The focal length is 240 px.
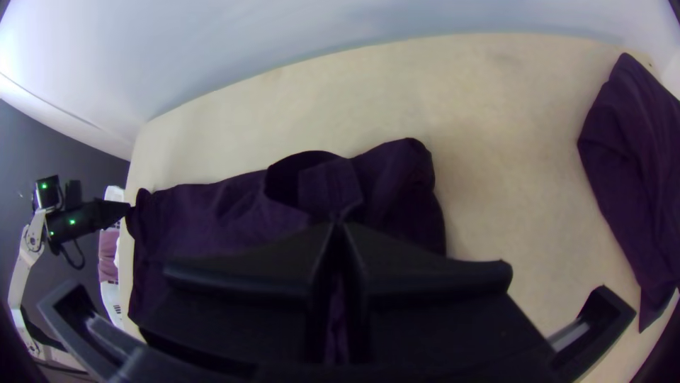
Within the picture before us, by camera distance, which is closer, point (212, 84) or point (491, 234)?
point (491, 234)

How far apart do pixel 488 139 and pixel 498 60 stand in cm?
9.4

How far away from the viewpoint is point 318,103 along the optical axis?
0.276 meters

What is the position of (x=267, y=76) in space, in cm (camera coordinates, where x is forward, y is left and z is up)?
(33.5, 10.9, 12.7)

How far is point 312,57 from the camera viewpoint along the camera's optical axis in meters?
0.353

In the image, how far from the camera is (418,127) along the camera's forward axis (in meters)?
0.218

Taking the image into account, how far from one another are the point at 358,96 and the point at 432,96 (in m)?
0.080

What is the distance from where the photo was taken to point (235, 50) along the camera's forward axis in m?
0.337

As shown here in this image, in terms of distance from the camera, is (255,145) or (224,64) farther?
(224,64)

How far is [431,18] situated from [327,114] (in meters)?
0.186

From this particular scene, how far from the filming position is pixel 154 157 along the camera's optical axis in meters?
0.448

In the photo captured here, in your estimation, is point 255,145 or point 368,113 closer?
point 368,113

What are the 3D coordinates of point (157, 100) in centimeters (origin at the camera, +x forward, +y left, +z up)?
(46.0, 45.0, 15.3)

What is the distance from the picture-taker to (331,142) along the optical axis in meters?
0.253

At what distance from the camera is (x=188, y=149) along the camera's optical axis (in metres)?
0.378

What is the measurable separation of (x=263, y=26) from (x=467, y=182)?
0.319m

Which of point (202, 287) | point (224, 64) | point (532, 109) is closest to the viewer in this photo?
point (202, 287)

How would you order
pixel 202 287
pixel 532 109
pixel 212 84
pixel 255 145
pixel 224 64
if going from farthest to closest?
1. pixel 212 84
2. pixel 224 64
3. pixel 255 145
4. pixel 532 109
5. pixel 202 287

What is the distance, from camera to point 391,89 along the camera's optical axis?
0.794 feet

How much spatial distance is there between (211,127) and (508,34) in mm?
446

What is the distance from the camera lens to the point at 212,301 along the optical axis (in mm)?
36

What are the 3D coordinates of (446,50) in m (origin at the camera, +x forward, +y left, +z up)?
(0.228, -0.116, 0.123)

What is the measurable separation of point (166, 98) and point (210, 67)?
7.80 inches
